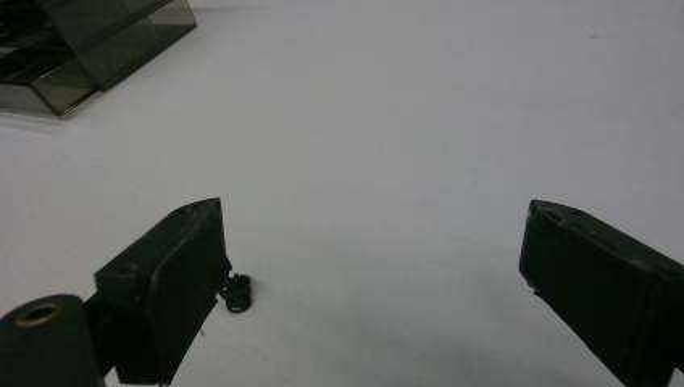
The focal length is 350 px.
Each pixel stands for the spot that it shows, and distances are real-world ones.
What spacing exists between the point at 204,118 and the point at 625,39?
286 mm

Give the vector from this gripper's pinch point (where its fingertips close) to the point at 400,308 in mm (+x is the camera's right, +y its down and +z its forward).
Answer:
(14, 38, 23)

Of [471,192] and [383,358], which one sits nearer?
[383,358]

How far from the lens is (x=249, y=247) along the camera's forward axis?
167 millimetres

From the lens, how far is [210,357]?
13.6cm

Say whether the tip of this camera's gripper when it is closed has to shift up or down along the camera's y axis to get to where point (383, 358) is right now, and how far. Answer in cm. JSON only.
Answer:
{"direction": "down", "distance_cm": 5.2}

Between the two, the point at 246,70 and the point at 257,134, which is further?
the point at 246,70

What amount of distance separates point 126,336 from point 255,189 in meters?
0.14

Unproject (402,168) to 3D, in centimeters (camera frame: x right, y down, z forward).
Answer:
(3.2, -1.3, 18.4)

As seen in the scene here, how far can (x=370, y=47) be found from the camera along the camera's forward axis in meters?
0.28

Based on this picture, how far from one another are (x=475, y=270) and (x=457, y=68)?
0.15 meters

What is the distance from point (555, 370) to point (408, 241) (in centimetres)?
6.8

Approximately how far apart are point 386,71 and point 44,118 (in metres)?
0.29

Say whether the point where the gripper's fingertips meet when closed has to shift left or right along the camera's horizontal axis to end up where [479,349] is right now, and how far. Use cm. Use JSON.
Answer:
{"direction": "right", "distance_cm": 3.9}

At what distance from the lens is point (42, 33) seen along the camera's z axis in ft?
0.93

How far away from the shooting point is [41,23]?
0.904 ft

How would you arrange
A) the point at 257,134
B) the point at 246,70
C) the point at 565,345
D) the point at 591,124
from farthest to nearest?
the point at 246,70 → the point at 257,134 → the point at 591,124 → the point at 565,345

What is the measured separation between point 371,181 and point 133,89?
247 mm

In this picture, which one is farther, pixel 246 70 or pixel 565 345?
pixel 246 70

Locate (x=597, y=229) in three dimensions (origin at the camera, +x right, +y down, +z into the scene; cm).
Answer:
(5.5, 0.8, 7.5)

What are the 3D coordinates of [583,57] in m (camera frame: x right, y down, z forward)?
(0.153, -0.086, 0.220)

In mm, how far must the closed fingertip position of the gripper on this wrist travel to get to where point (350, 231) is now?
52

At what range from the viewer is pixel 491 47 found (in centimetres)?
24.7

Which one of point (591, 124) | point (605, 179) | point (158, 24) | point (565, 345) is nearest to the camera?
point (565, 345)

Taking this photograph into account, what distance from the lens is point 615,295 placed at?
0.219 ft

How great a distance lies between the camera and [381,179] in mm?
181

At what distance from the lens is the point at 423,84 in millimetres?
231
